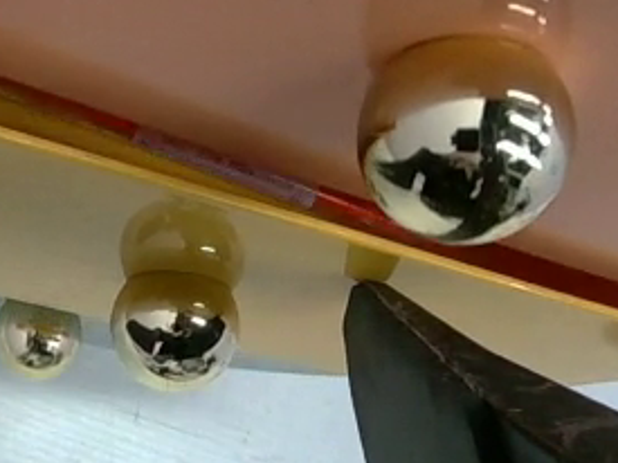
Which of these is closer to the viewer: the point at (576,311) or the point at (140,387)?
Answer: The point at (576,311).
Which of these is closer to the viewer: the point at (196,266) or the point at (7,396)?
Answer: The point at (196,266).
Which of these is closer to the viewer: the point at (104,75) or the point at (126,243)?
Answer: The point at (104,75).
